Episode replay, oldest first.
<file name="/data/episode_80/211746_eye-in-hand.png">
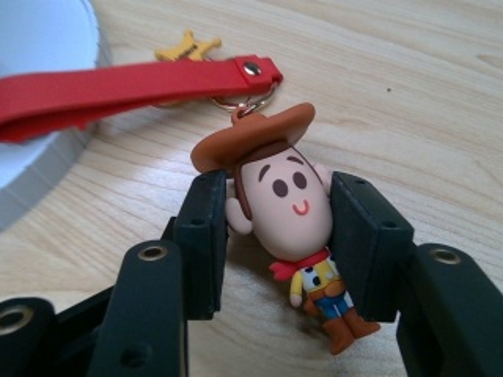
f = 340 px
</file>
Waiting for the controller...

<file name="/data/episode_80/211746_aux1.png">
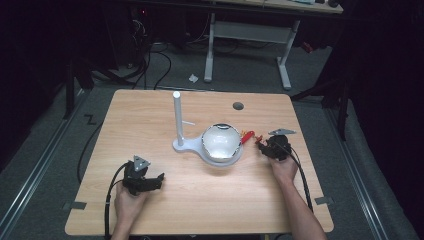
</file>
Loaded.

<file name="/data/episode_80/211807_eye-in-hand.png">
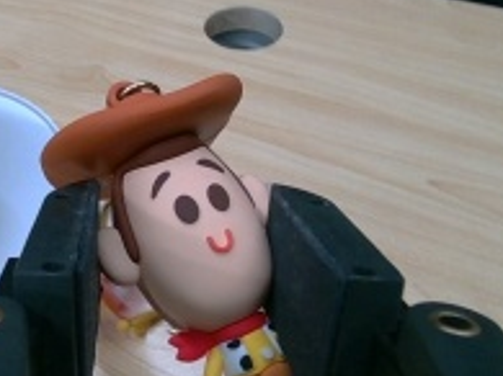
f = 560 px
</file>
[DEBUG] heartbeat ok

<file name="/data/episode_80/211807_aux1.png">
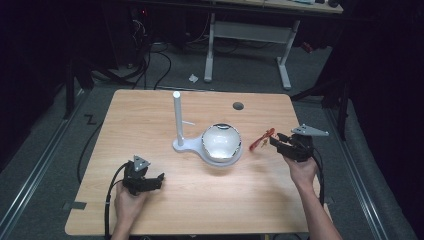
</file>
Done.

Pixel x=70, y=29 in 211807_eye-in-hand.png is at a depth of 35.6 cm.
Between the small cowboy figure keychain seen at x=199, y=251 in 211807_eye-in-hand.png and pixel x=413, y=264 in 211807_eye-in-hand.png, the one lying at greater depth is pixel x=413, y=264 in 211807_eye-in-hand.png.
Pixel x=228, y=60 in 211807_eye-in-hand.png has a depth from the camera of 34.5 cm.
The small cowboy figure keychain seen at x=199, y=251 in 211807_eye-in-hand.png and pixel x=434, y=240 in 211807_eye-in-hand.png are 20.2 cm apart.
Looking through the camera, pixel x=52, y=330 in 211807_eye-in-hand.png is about 6.7 cm away.
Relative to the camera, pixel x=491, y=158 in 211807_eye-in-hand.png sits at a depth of 30.7 cm.
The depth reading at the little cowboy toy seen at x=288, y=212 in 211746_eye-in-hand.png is 8.3 cm.
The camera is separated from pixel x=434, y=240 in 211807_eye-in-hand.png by 26.8 cm.
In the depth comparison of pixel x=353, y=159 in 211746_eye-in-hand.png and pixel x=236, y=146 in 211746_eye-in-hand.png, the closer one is pixel x=236, y=146 in 211746_eye-in-hand.png.
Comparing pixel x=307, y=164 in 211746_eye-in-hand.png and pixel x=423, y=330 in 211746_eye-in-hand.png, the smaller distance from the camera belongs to pixel x=423, y=330 in 211746_eye-in-hand.png.
